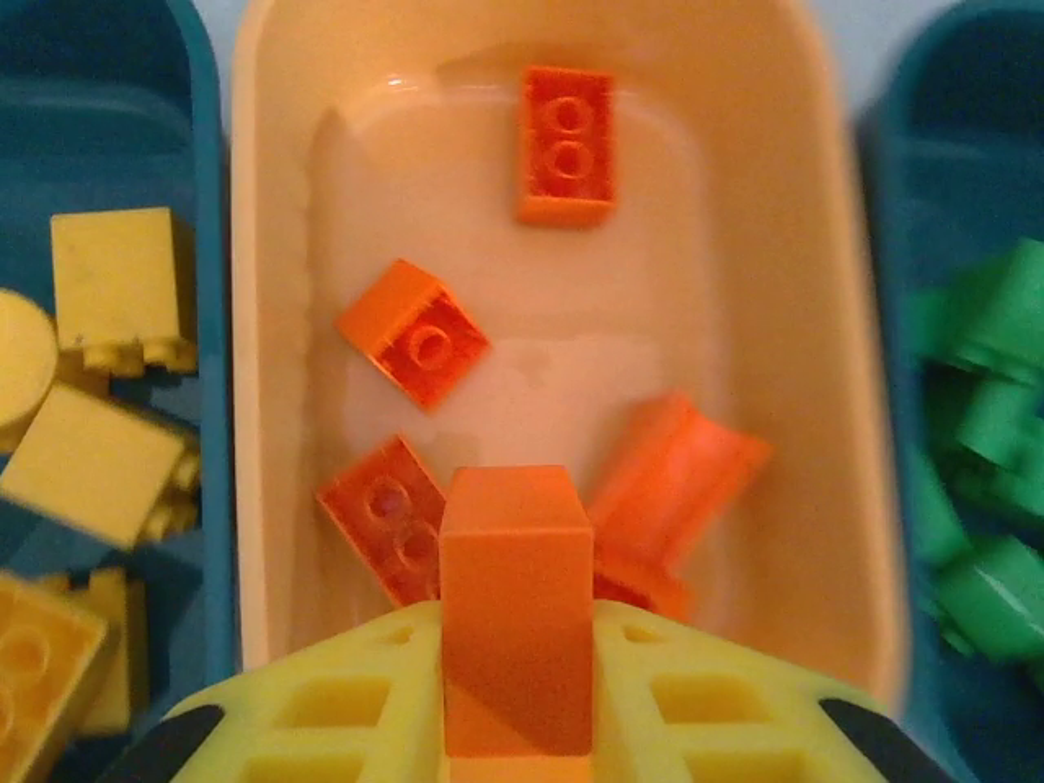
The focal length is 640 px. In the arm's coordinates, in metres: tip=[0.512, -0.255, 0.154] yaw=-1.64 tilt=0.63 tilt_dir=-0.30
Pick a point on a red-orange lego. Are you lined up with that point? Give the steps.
Red-orange lego: pixel (566, 188)
Where the gripper would land if lowered straight down: (518, 636)
Offset right in the image ≈ 0.034 m
Offset up in the image ≈ 0.120 m
Image right, in the arm's axes = (cos(yaw), sin(yaw)) = (cos(-1.64), sin(-1.64)) = (-0.069, -0.998)
Image up, in the arm's axes = (-sin(yaw), cos(yaw)) = (0.998, -0.069)
Move = offset right · image right + offset up · image up = 0.034 · (-0.069, -0.998) + 0.120 · (0.998, -0.069) = (0.117, -0.042) m
Target = tip + move = (0.512, -0.255) + (0.117, -0.042) = (0.629, -0.297) m
Distance to move = √(0.117² + (-0.042)²) = 0.124 m
Lined up (within 0.02 m)? 0.124 ≥ 0.02, so no
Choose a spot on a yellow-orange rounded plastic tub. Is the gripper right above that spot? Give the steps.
Yellow-orange rounded plastic tub: pixel (720, 289)
Where the gripper would land if lowered straight down: (518, 636)
Offset right in the image ≈ 0.094 m
Offset up in the image ≈ 0.093 m
Image right, in the arm's axes = (cos(yaw), sin(yaw)) = (cos(-1.64), sin(-1.64)) = (-0.069, -0.998)
Image up, in the arm's axes = (-sin(yaw), cos(yaw)) = (0.998, -0.069)
Move = offset right · image right + offset up · image up = 0.094 · (-0.069, -0.998) + 0.093 · (0.998, -0.069) = (0.086, -0.100) m
Target = tip + move = (0.512, -0.255) + (0.086, -0.100) = (0.598, -0.355) m
Distance to move = √(0.086² + (-0.100)²) = 0.132 m
Lined up (within 0.02 m)? 0.132 ≥ 0.02, so no
